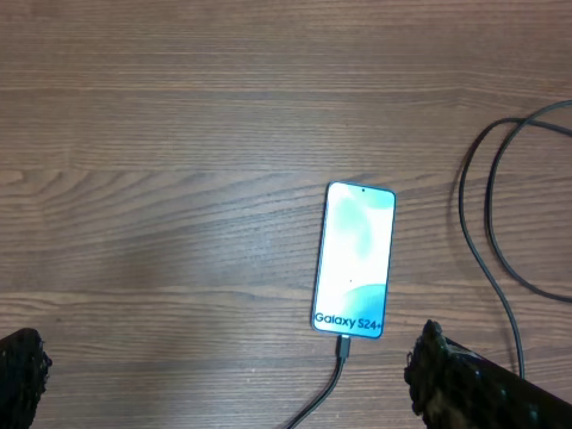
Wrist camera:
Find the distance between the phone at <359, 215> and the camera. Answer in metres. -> Looks like 0.413 metres.
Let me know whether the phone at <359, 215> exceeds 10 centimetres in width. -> no
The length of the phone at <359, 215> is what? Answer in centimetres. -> 15.6 centimetres.
